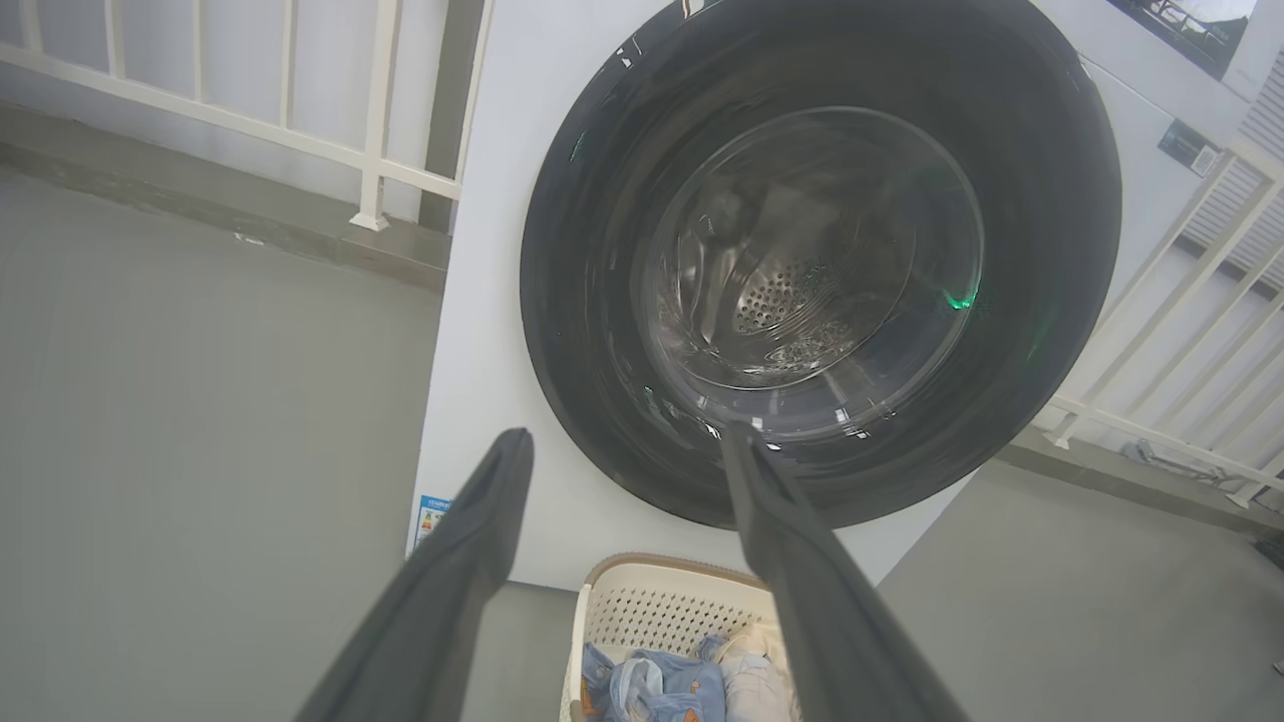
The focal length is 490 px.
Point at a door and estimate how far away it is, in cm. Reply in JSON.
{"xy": [591, 250], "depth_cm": 39.1}
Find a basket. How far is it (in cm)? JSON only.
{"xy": [652, 608], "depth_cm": 59.2}
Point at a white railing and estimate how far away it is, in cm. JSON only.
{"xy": [331, 150], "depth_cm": 115.9}
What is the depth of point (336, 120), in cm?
112.7
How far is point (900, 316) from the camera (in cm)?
49.1
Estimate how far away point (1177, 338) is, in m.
1.57
